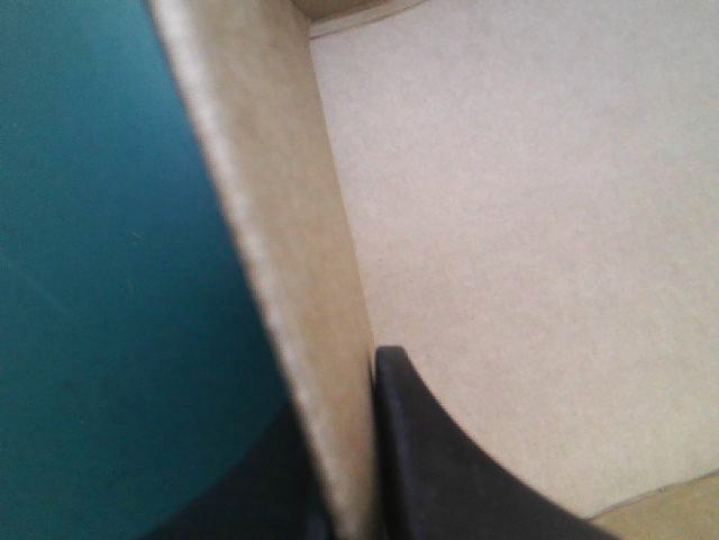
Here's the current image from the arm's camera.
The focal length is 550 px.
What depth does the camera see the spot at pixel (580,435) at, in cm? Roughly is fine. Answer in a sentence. The distance from the camera to the spot at pixel (580,435) is 19cm.
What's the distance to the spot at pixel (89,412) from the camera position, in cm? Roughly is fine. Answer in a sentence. In this image, the depth of the spot at pixel (89,412) is roughly 17cm.
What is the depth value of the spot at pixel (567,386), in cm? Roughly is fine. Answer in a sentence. The estimated depth of the spot at pixel (567,386) from the camera is 19cm.
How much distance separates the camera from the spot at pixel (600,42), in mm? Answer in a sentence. In camera coordinates, the spot at pixel (600,42) has a depth of 171mm.
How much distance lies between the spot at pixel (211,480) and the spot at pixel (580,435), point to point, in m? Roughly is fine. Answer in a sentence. In the real scene, the spot at pixel (211,480) and the spot at pixel (580,435) are separated by 0.12m, point to point.
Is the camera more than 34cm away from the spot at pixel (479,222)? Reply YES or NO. NO
